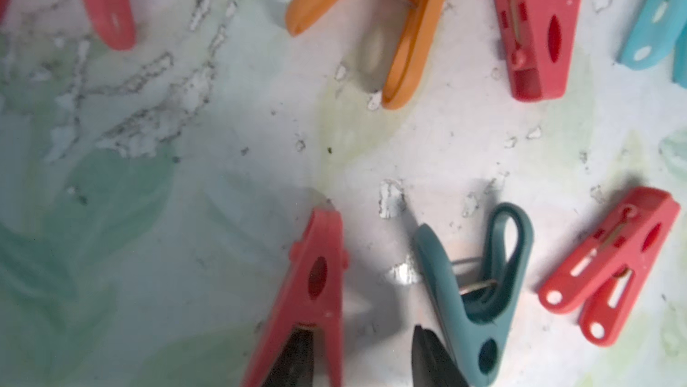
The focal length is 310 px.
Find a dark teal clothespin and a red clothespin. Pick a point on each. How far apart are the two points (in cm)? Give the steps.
Dark teal clothespin: at (477, 313), depth ≈ 9.7 cm
Red clothespin: at (602, 273), depth ≈ 10.4 cm
Difference in the image plane ≈ 4.6 cm
Depth difference = 10.4 - 9.7 = 0.7 cm
Total distance = sqrt(difference in the image plane^2 + depth difference^2) = sqrt(4.6^2 + 0.7^2) = 4.7 cm
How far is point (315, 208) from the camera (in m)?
0.087
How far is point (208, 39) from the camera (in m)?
0.077
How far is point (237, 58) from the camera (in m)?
0.079
